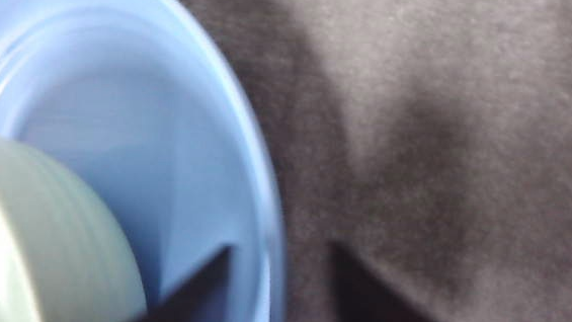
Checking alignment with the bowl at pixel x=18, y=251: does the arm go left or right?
left

